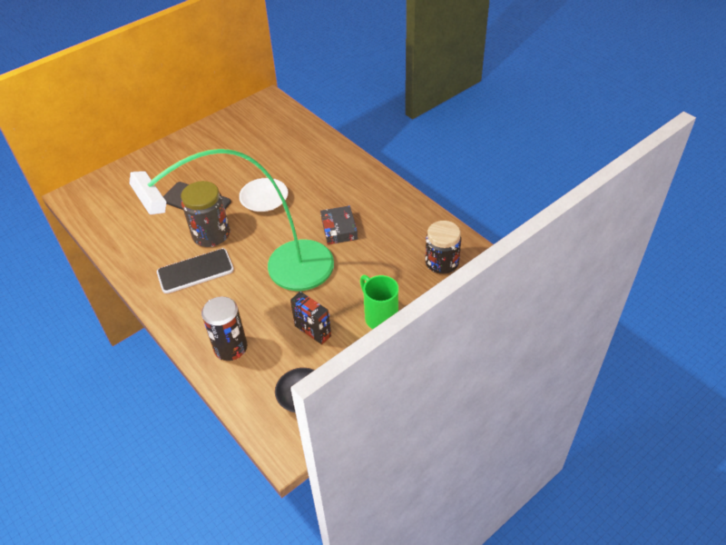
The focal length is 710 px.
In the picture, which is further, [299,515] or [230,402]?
[299,515]

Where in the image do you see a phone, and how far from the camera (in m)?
(194,271), 1.509 m

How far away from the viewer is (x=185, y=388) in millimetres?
2037

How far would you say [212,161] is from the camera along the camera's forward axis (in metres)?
1.76

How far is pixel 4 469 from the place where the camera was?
6.198 ft

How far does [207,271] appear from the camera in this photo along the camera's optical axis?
59.35 inches

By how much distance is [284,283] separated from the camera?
146.5cm

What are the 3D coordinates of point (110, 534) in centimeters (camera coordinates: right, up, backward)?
(-62.5, -64.8, -176.2)

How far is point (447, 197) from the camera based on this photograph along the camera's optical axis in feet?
8.29

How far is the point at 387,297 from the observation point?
1.42 m

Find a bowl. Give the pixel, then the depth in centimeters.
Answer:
(262,195), 166.5 centimeters

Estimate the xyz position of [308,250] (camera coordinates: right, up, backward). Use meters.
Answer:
(-0.117, 0.048, -1.524)

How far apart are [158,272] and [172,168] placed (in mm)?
402

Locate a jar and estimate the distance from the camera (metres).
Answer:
(443, 247), 1.427 metres

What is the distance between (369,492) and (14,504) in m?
1.25

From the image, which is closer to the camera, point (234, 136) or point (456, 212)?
point (234, 136)

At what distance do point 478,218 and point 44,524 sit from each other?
1594mm

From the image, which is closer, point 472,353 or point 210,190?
point 472,353

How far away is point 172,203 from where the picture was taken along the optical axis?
1.65m

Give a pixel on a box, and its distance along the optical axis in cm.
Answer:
(338, 224), 155.8 cm

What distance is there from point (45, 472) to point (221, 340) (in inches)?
35.71
